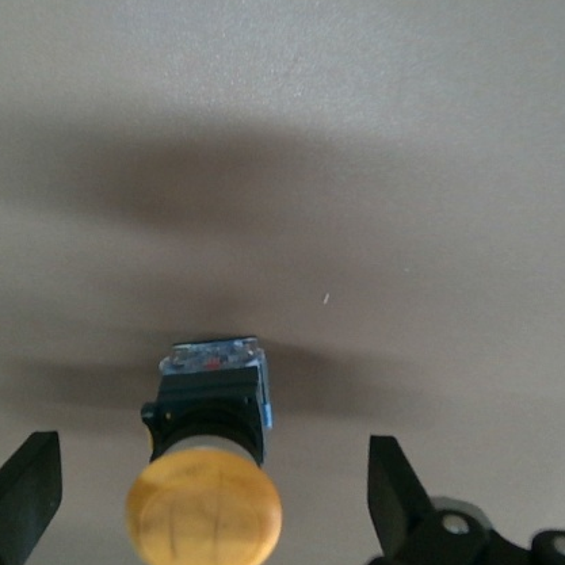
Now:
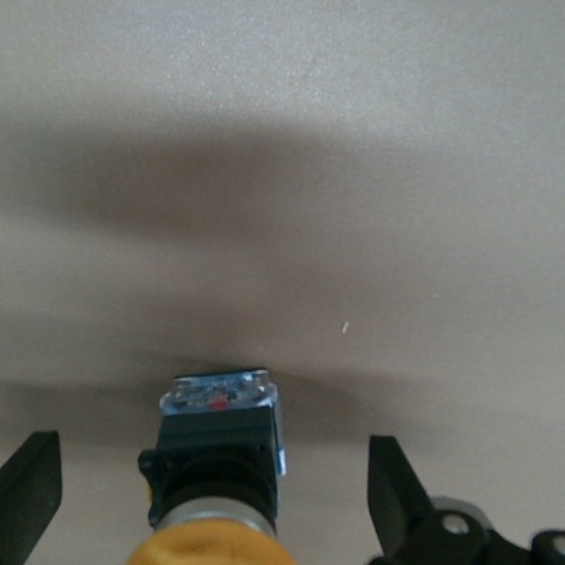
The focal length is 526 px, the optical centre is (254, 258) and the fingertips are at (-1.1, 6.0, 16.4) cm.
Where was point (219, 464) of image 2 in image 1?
[212, 411]
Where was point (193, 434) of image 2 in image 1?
[188, 389]
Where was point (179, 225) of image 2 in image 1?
[176, 210]
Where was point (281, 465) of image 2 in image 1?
[267, 418]
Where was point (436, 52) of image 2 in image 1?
[405, 50]
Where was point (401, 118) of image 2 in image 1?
[374, 110]
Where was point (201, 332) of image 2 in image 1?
[196, 305]
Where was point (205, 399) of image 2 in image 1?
[200, 361]
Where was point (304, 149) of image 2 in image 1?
[287, 138]
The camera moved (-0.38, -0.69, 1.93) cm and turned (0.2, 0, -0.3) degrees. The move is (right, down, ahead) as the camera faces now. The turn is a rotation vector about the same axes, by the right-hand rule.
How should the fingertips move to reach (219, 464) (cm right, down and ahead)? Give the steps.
Same point in image 1: (212, 411)
Lens distortion: small
Without the rotation = (212, 411) rotated by (-0.2, 0, 0.3) degrees = (211, 413)
Disparity in y = 413 - 464 = -51 px
Pixels from centre = 413 - 258 = 155 px
Depth = (focal length × move down - pixels from centre × move ahead) / disparity = (526 × (-0.69) - 155 × 1.93) / (-51) = (-362.94 - 299.15) / (-51) = -662.09 / (-51) = 13.0 cm
Right of the camera = (x - centre x) × depth / focal length = (219 - 254) × 13.0 / 526 = -0.9 cm
Down from the camera = (y - centre y) × depth / focal length = (464 - 258) × 13.0 / 526 = 5.1 cm
From the fingertips = (right, down, depth) - fingertips = (-0.9, 5.1, 13.0) - (-1.1, 6.0, 16.4) = (0.2, -0.9, -3.4) cm
Between the fingers? maybe
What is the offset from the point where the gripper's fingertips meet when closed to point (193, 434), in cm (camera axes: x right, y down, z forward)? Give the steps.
Same point in image 1: (188, 389)
Lens distortion: small
Without the rotation = (188, 389) rotated by (-0.2, 0, 0.3) degrees = (187, 391)
Disparity in y = 391 - 434 = -43 px
Pixels from centre = 391 - 258 = 133 px
Depth = (focal length × move down - pixels from centre × move ahead) / disparity = (526 × (-0.69) - 133 × 1.93) / (-43) = (-362.94 - 256.69) / (-43) = -619.63 / (-43) = 14.4 cm
Right of the camera = (x - centre x) × depth / focal length = (193 - 254) × 14.4 / 526 = -1.7 cm
Down from the camera = (y - centre y) × depth / focal length = (434 - 258) × 14.4 / 526 = 4.8 cm
From the fingertips = (right, down, depth) - fingertips = (-1.7, 4.8, 14.4) - (-1.1, 6.0, 16.4) = (-0.6, -1.2, -2.0) cm
Between the fingers? maybe
